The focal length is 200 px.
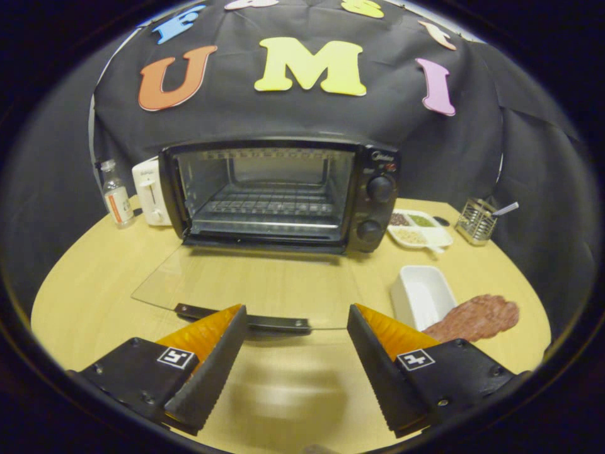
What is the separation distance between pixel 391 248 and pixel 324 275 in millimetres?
155

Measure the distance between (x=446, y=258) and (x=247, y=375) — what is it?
40.6 centimetres

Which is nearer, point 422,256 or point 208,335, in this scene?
point 208,335

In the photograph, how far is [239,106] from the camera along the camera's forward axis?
50.5 centimetres

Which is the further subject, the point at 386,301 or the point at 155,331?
the point at 386,301

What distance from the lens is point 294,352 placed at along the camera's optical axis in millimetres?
175

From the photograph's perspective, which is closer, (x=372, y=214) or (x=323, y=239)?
(x=372, y=214)

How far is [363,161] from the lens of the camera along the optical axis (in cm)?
23.7

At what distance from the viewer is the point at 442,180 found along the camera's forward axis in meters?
0.65

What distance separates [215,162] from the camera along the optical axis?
1.226 ft

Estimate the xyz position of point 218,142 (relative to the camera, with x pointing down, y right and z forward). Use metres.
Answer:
(-0.129, -0.111, 0.229)

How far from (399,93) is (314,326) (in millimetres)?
776

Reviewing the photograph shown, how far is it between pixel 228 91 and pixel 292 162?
387mm

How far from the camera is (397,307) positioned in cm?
21.7

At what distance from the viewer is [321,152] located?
241 mm

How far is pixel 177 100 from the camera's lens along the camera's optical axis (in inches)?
17.49

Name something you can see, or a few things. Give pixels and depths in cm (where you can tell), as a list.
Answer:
- toaster oven (277, 192): 45.0 cm
- bench (94, 284)

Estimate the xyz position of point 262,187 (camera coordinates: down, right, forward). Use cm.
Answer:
(-10.7, -9.5, 46.8)
